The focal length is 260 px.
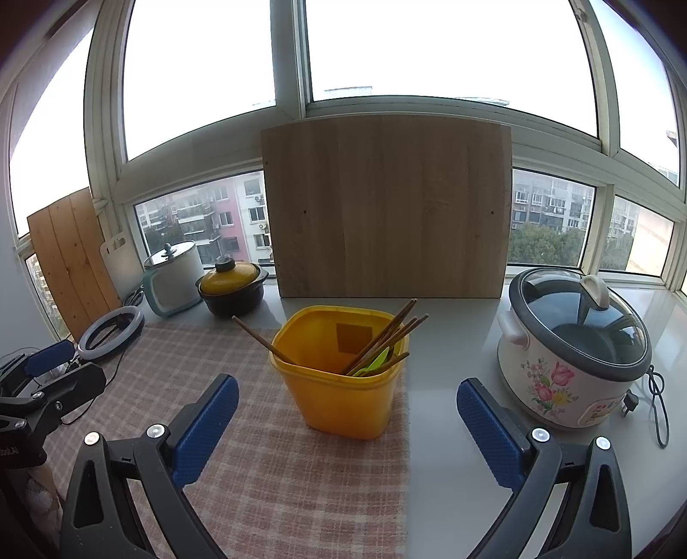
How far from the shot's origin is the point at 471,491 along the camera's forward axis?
233 millimetres

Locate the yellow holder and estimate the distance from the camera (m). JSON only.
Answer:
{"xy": [344, 387], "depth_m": 0.239}

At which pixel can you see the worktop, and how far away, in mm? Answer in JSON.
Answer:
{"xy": [451, 344], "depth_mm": 467}

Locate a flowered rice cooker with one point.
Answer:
[571,353]

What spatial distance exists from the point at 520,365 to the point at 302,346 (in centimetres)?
30.5

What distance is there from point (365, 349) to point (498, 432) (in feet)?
0.834

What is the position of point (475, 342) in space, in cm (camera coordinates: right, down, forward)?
(25.0, 8.5, 46.2)

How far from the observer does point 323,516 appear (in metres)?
0.228

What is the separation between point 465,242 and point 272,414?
51.4cm

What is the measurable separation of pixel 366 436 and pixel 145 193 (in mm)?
898

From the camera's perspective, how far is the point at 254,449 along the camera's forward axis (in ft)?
1.022

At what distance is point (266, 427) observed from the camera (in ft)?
1.124

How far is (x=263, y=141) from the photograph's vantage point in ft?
1.627

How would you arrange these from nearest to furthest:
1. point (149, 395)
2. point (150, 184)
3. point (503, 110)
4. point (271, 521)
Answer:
point (271, 521), point (149, 395), point (503, 110), point (150, 184)

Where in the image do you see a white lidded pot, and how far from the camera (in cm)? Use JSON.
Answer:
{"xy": [174, 280], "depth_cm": 58.9}

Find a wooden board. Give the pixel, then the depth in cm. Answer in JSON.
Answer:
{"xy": [387, 207], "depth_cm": 53.2}

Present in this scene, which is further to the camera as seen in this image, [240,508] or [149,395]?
[149,395]

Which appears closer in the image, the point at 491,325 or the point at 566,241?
the point at 491,325

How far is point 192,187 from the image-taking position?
65.5cm

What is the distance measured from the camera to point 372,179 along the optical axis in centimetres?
50.9

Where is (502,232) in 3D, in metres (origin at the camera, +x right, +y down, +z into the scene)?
(0.356, -0.152, 0.514)

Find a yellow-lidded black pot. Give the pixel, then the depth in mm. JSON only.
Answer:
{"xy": [232, 286], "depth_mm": 557}

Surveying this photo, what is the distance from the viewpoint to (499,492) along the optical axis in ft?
0.724
